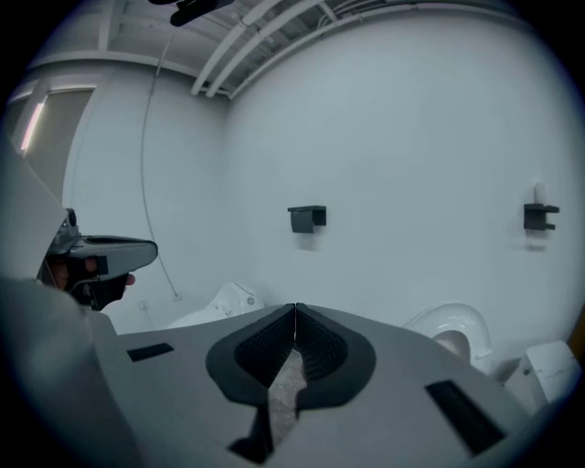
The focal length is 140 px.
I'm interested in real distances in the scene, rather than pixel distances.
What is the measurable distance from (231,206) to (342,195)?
1106 mm

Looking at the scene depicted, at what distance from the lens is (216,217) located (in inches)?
54.76

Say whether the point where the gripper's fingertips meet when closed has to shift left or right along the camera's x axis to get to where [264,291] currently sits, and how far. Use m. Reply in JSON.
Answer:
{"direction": "left", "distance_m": 0.229}

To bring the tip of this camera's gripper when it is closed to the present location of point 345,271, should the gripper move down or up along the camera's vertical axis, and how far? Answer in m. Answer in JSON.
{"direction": "down", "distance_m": 0.131}

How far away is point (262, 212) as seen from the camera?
1.037m

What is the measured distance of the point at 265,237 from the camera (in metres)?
1.028

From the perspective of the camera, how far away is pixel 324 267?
28.98 inches

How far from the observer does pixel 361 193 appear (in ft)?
1.954

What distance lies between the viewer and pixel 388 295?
52.8cm

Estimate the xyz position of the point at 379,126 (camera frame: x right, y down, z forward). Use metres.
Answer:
(0.416, -0.526, 0.497)

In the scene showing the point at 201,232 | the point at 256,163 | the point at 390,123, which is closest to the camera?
the point at 390,123

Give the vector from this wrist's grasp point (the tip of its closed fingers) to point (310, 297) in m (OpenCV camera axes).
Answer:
(0.112, 0.328, 0.700)

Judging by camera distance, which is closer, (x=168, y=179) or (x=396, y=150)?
(x=396, y=150)

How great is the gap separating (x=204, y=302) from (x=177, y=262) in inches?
18.85

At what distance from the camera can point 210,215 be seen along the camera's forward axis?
4.403 feet

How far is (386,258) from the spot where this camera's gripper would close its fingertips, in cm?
60.1

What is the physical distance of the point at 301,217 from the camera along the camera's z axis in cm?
70.8

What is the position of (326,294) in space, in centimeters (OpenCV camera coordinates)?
(18.9, 33.4, 73.5)

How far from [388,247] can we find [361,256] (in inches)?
5.20

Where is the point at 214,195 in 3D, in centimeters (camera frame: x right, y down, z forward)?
(-87.6, -45.2, 137.9)

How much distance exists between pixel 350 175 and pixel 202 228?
1.388 metres

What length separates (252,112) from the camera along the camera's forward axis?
1084 mm

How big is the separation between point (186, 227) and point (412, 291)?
1711 millimetres

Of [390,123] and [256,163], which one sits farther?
[256,163]

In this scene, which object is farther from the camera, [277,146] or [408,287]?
[277,146]

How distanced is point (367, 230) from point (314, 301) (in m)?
0.509

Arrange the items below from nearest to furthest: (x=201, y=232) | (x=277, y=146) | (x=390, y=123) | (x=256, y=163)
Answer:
1. (x=390, y=123)
2. (x=277, y=146)
3. (x=256, y=163)
4. (x=201, y=232)
